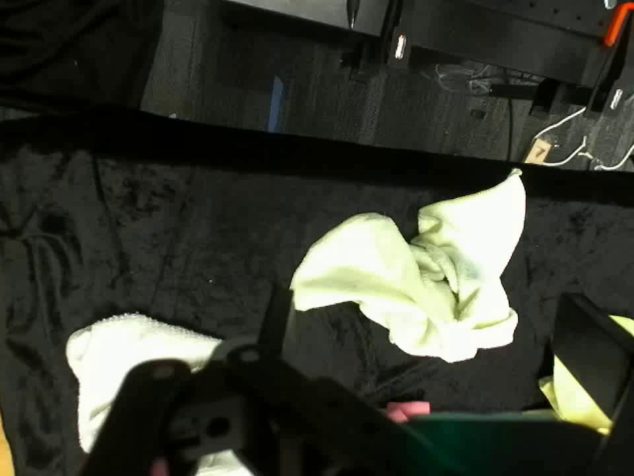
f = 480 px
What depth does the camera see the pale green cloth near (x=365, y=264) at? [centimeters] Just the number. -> 45.8
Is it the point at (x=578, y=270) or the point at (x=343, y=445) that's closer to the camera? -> point at (x=343, y=445)
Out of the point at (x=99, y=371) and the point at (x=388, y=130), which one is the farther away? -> point at (x=388, y=130)
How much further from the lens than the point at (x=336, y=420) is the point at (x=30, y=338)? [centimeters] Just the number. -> 37.5
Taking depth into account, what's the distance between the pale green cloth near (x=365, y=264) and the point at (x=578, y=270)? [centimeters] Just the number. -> 24.3
